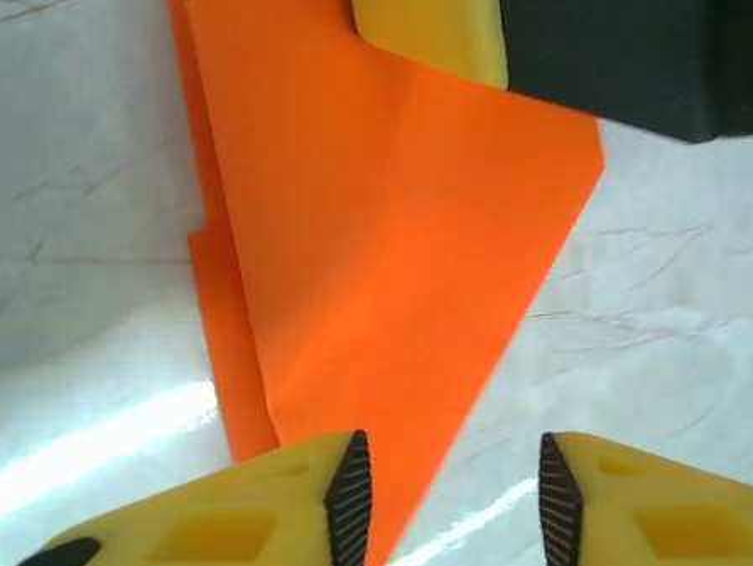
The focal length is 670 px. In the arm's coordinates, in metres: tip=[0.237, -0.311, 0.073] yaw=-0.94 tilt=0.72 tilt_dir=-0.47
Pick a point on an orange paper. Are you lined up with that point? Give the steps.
Orange paper: at (392, 247)
Spot straight below the gripper: (288, 357)
Gap right in the image ~ 0.026 m
Gap up in the image ~ 0.020 m
Image right, in the arm's axes = (cos(yaw), sin(yaw)) = (cos(-0.94), sin(-0.94)) = (0.590, -0.808)
Image up, in the arm's axes = (-sin(yaw), cos(yaw)) = (0.808, 0.590)
Move = gap right * image right + gap up * image up = 0.026 * (0.590, -0.808) + 0.020 * (0.808, 0.590) = (0.032, -0.009) m
Goal = tip + move = (0.237, -0.311) + (0.032, -0.009) = (0.269, -0.320) m
Length of the move = sqrt(0.032**2 + (-0.009)**2) = 0.033 m
Lined up (within 0.02 m)? 0.033 >= 0.02, so no
